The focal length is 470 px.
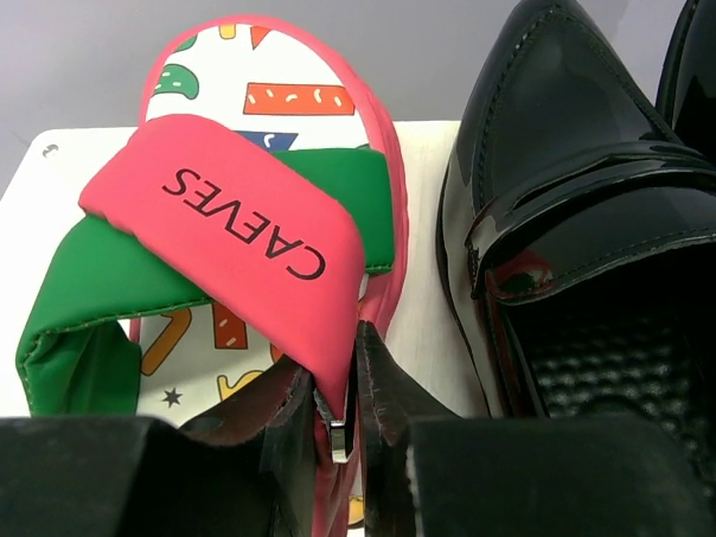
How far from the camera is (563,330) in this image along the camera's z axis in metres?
0.165

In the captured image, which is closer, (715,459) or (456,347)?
(715,459)

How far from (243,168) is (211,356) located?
7.0cm

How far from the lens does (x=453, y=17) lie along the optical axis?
0.369 metres

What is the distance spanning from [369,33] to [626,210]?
30.4 cm

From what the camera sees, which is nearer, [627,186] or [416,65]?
[627,186]

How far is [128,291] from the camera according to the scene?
0.113 meters

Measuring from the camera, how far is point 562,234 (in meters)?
0.134

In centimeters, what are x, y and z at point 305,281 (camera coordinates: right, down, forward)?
(-1.3, 0.3, 11.6)

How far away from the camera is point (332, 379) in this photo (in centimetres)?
11.0

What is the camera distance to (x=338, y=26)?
36.3 centimetres

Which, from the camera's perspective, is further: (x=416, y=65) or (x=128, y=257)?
(x=416, y=65)

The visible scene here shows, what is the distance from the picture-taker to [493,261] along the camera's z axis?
149 mm

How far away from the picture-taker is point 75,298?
11.1 cm

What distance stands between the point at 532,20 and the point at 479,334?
14.4cm

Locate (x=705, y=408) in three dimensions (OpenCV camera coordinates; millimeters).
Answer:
(111, 45, 148)

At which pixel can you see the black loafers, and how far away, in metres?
(580, 198), 0.137 metres

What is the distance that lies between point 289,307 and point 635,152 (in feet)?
0.382
